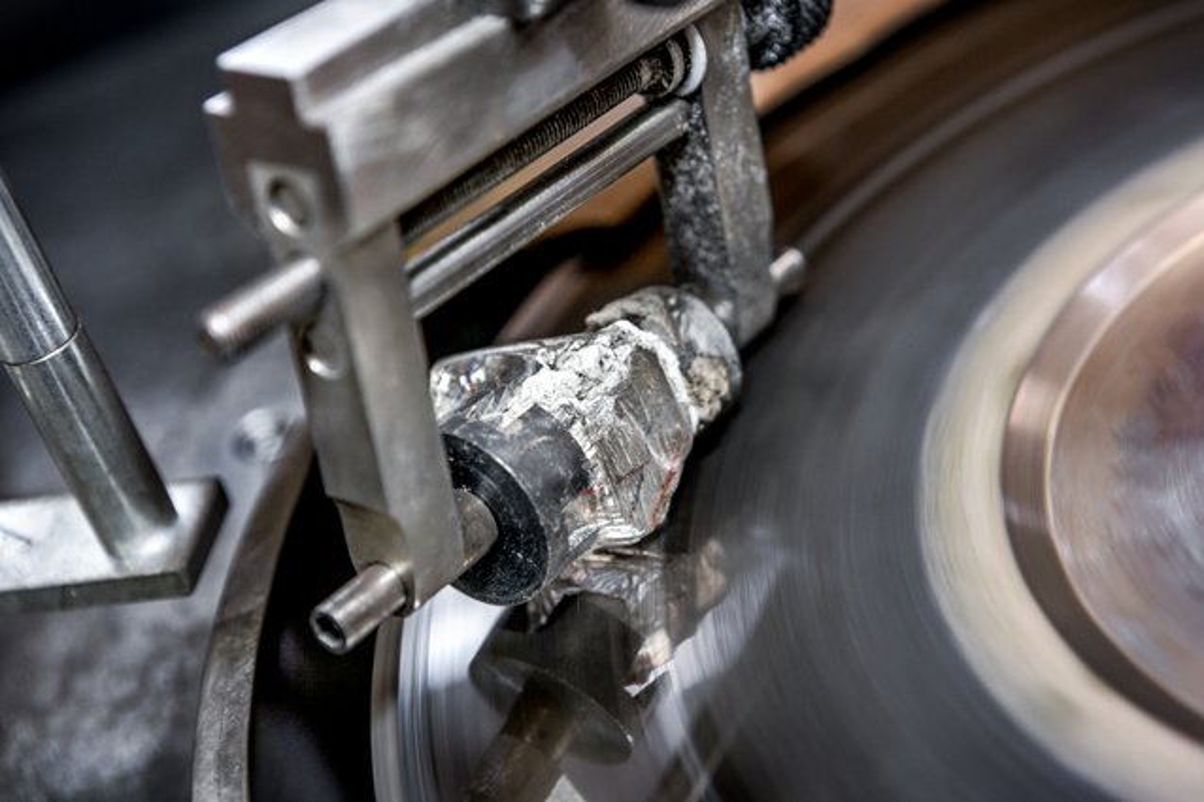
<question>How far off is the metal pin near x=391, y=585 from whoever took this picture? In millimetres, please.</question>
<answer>Estimated at 396 millimeters.</answer>
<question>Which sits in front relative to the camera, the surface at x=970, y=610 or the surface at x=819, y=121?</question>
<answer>The surface at x=970, y=610 is nearer the lens.</answer>
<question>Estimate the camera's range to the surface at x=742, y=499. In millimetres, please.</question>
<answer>The depth is 458 millimeters.</answer>
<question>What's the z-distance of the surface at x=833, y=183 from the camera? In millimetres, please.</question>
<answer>I'd say 541 millimeters.</answer>
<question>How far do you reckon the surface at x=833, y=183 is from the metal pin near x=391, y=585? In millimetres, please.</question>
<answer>I get 190 millimeters.</answer>
